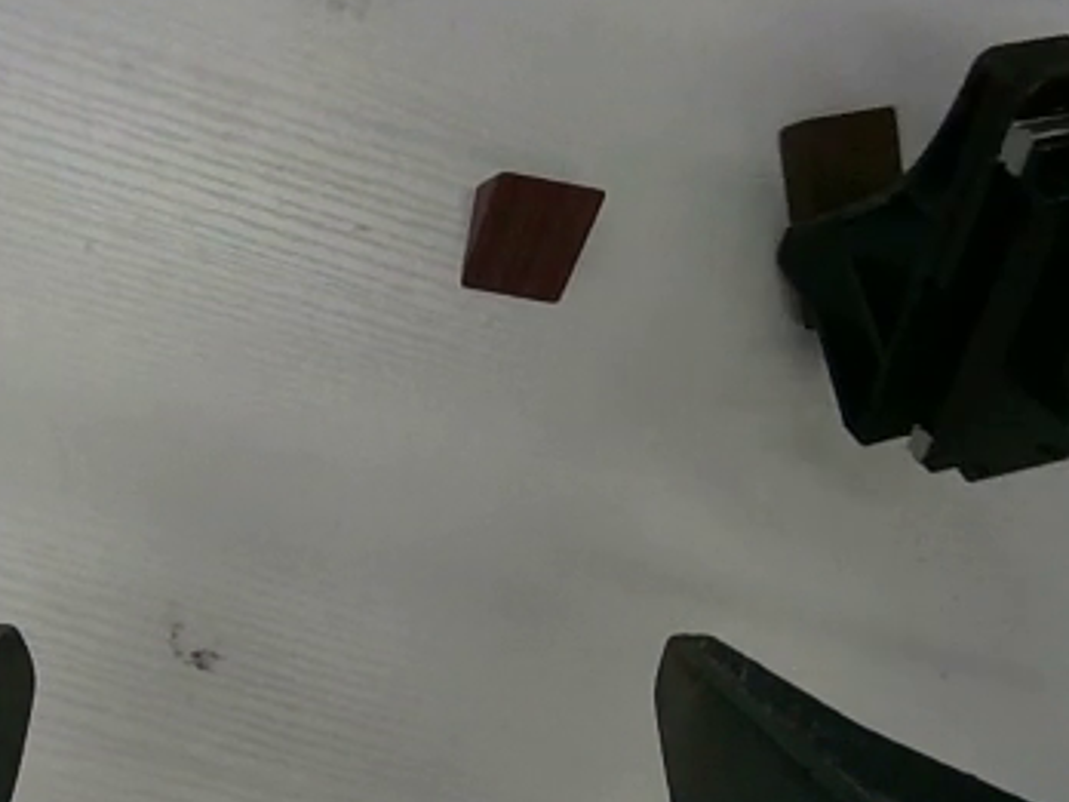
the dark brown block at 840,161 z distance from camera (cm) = 34
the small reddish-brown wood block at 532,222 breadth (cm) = 3
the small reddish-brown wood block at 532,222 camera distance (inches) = 13
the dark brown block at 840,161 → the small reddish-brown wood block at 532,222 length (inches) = 4
